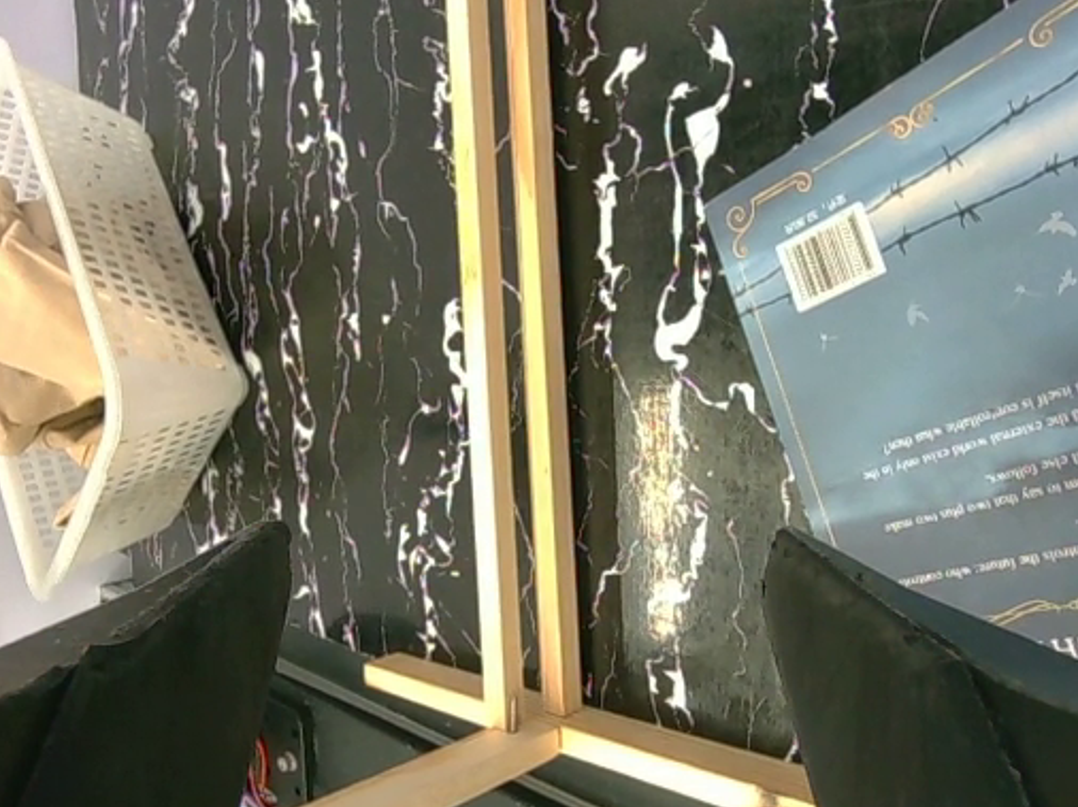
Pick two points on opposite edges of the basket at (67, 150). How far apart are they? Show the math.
Physical size ≈ 33.1 cm
Edges: (72, 92), (137, 539)
Size in the image = sqrt((137 - 72)^2 + (539 - 92)^2) = 452 px
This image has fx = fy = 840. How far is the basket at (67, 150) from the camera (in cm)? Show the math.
Depth = focal length * physical size / size in the image = 840 * 33.1 / 452 = 61.5 cm
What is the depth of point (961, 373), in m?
0.230
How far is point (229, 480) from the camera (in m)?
0.605
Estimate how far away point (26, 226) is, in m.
0.521
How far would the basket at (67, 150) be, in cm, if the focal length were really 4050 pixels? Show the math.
Depth = focal length * physical size / size in the image = 4050 * 33.1 / 452 = 296.6 cm
